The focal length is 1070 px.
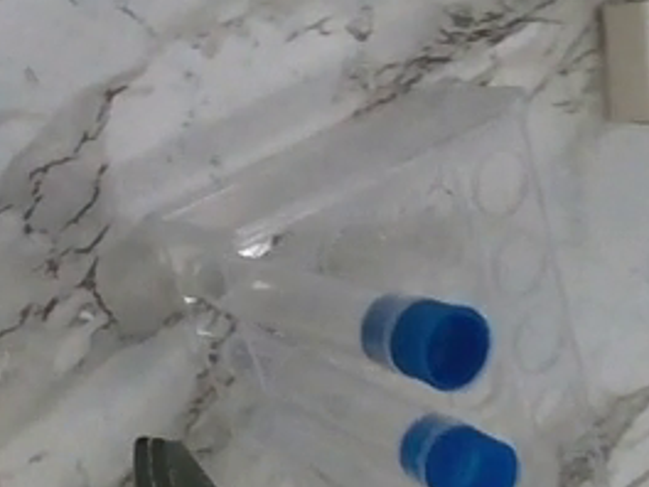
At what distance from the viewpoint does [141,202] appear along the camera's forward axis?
22.9cm

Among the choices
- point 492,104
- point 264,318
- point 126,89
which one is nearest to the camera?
point 126,89

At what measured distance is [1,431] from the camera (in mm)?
217

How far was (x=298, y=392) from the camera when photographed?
10.05 inches

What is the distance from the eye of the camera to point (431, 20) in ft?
0.866

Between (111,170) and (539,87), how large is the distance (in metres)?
0.116

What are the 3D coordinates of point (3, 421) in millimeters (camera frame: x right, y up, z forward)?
(-68, -38, 217)

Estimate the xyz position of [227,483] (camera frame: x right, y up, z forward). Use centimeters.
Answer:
(-2.3, -5.6, 24.8)

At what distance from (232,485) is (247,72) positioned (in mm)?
95

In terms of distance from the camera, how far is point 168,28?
0.748 feet

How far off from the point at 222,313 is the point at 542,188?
0.094 metres

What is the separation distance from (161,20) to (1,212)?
5.3 cm

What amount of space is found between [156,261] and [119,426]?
1.48 inches

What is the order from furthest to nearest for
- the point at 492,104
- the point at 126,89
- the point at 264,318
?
the point at 492,104
the point at 264,318
the point at 126,89

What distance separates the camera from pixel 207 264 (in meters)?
0.239

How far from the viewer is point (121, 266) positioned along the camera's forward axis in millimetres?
228

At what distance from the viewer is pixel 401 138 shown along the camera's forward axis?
0.262 metres

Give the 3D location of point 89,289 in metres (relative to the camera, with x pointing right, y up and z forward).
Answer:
(-0.051, -0.010, 0.224)

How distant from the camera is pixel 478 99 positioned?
27.4cm

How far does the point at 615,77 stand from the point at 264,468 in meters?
0.133

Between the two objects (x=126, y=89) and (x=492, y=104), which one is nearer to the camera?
(x=126, y=89)
